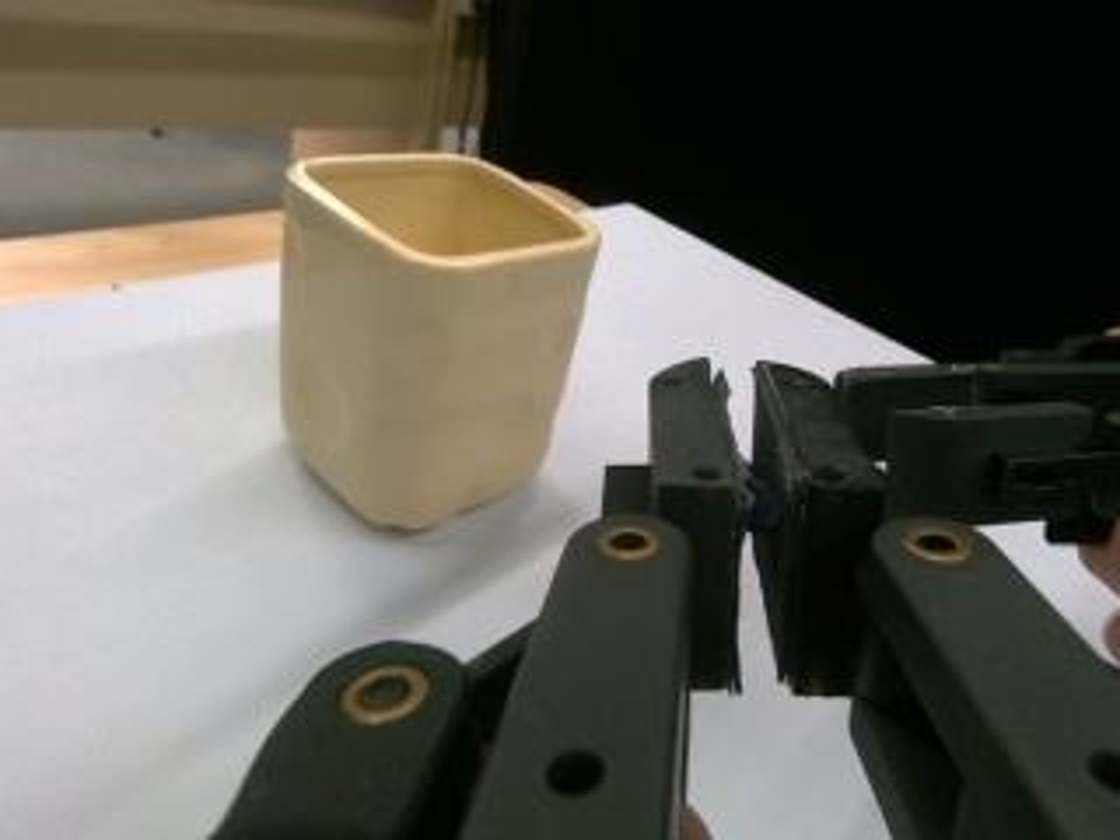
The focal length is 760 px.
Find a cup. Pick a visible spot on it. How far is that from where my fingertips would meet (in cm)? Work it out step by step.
Where the fingertips would meet: at (725, 433), depth ≈ 11.2 cm
Cup: at (463, 344), depth ≈ 23.2 cm
Forward = object depth - fingertip depth = 23.2 - 11.2 = 12.0 cm
Right of the fingertips ≈ -6.9 cm
Down from the fingertips ≈ -2.5 cm
Straight-line distance = √(forward² + right² + down²) = √(12.0² + (-6.9)² + (-2.5)²) = 14.1 cm
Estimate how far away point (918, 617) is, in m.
0.07
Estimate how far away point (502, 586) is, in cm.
27.0
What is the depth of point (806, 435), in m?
0.10
